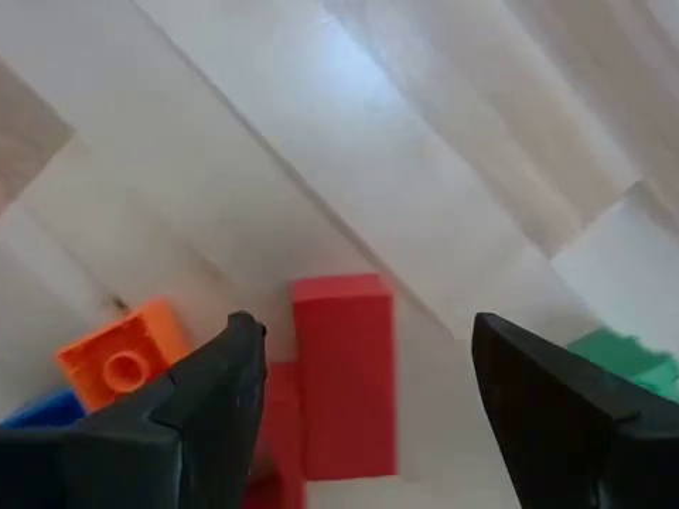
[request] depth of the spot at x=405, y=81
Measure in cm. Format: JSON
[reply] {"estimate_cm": 15.3}
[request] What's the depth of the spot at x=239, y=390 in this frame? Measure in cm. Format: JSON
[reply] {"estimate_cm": 8.3}
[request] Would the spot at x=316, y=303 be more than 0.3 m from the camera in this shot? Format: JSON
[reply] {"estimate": false}
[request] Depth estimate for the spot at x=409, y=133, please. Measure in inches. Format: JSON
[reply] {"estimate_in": 6.2}
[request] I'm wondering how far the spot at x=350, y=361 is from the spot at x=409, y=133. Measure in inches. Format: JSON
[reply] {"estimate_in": 3.1}
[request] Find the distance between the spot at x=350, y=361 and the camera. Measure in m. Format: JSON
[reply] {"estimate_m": 0.137}
